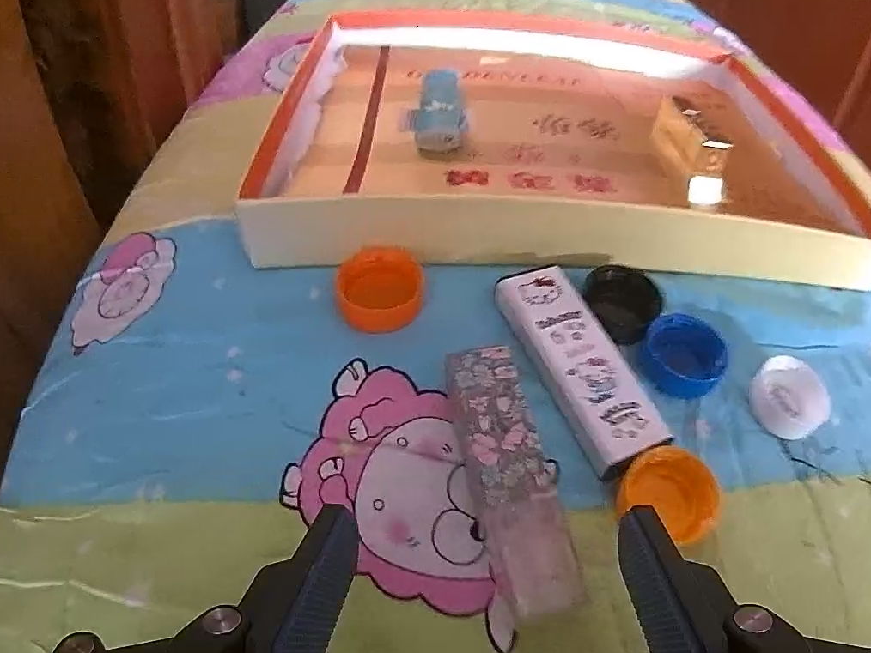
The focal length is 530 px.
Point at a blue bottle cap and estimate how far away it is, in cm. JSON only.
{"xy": [685, 356], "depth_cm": 18.0}
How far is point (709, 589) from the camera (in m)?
0.084
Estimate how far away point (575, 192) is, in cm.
21.4
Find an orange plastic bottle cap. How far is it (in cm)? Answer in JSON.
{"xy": [380, 287], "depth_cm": 18.2}
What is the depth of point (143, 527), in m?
0.128
